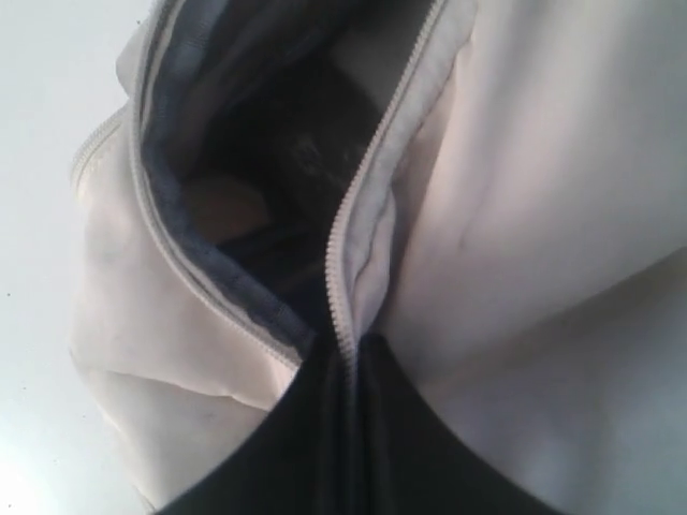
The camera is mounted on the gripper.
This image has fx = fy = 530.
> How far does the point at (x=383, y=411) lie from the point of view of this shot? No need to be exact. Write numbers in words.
eighty-four millimetres
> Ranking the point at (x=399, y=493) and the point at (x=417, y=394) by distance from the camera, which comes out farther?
the point at (x=417, y=394)
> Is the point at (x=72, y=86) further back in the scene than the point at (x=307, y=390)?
yes
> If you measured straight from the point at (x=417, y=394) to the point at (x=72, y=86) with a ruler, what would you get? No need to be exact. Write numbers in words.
three hundred eight millimetres
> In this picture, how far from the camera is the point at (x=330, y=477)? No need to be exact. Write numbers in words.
sixty-eight millimetres
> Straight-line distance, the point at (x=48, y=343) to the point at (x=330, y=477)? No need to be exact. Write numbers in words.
three hundred twenty-five millimetres
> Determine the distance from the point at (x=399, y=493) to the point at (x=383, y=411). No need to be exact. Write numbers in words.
twenty-one millimetres
